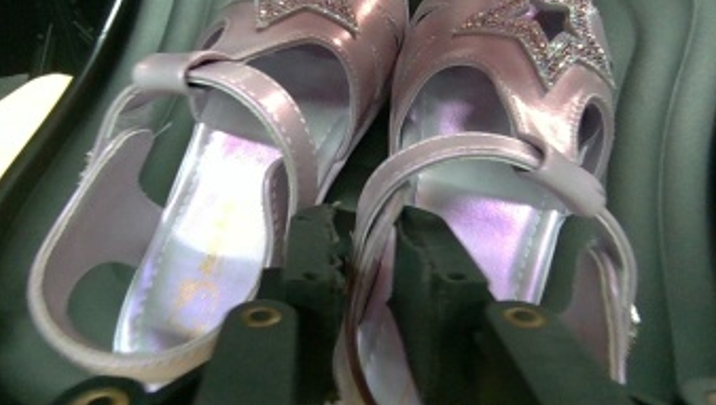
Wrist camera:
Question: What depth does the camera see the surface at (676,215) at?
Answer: 16.7 cm or so.

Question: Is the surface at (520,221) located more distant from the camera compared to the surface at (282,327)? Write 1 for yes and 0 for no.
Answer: 1

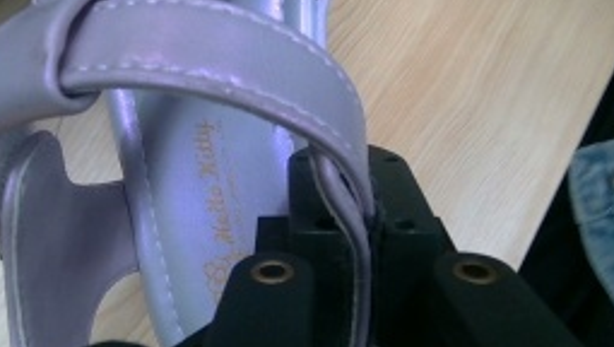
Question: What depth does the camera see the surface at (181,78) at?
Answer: 6.4 cm or so.

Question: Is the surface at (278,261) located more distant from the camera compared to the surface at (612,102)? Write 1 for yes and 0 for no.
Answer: 0

